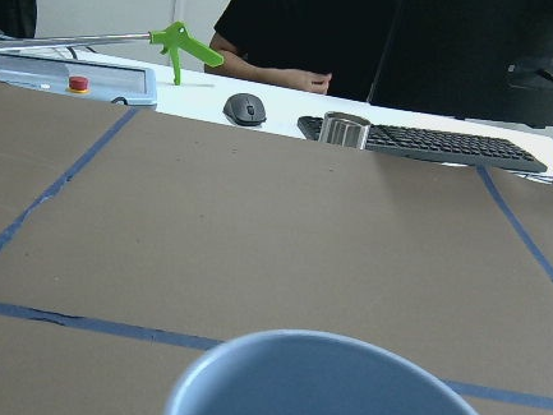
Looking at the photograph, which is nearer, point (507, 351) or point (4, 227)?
point (507, 351)

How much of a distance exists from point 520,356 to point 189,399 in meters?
0.281

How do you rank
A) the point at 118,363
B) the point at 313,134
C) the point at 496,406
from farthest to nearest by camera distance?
the point at 313,134, the point at 496,406, the point at 118,363

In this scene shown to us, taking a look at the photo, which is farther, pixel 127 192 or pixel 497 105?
pixel 497 105

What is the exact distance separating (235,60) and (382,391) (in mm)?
1392

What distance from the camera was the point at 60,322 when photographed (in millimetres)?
311

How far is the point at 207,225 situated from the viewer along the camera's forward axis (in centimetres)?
44.7

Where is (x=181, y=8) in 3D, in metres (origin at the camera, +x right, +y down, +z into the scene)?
(-0.385, -0.808, 2.440)

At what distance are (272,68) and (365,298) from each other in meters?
1.183

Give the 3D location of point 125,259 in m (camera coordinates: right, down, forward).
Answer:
(-0.098, 0.034, 0.380)

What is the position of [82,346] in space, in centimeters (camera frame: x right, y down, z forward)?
(-9.9, 7.1, 29.6)

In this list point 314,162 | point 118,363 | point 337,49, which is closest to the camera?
point 118,363

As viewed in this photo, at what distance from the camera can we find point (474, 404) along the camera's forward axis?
311mm

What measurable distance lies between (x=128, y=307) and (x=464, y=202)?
0.376 meters

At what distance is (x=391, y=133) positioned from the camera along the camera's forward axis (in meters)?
1.076

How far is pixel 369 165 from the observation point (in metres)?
0.644

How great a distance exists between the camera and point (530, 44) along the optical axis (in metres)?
0.746

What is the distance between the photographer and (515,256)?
49.6cm

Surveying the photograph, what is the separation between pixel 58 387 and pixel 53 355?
0.024 meters

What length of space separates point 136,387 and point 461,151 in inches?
35.06

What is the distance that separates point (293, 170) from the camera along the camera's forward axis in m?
0.586

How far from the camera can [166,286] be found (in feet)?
1.184

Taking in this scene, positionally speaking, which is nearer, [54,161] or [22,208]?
[22,208]
